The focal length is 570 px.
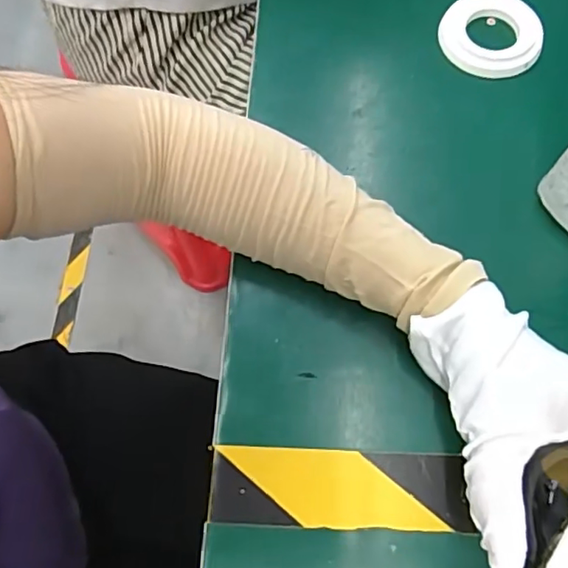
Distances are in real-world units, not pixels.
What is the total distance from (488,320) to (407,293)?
42 millimetres

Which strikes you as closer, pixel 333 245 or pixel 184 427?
pixel 333 245

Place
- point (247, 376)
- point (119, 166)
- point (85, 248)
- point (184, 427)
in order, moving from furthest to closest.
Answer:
point (85, 248), point (184, 427), point (247, 376), point (119, 166)

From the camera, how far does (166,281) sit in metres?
1.188

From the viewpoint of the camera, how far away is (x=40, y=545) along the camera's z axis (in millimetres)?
379

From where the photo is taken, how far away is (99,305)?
3.930 ft

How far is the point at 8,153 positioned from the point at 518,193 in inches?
11.54

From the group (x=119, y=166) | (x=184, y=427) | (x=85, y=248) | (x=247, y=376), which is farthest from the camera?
(x=85, y=248)

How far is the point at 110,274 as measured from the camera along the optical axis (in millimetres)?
1198

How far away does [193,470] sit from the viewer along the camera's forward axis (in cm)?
50.0

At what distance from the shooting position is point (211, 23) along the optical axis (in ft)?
2.016

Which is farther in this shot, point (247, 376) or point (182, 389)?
point (182, 389)

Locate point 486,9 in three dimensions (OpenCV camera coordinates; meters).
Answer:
(0.149, -0.202, 0.400)

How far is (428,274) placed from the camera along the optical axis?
0.280 metres

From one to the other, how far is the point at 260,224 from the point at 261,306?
5.6 centimetres

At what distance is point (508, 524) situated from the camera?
235 mm

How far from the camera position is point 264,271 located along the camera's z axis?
0.342 m

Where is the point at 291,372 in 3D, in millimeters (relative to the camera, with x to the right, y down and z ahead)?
(5, 50, 326)

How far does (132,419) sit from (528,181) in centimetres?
38.0

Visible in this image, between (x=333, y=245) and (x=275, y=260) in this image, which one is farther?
(x=275, y=260)

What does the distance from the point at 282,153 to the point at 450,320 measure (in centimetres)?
12.6

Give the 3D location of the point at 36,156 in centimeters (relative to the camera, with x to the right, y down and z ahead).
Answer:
(-10.8, -5.6, 25.4)

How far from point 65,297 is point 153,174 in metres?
0.974
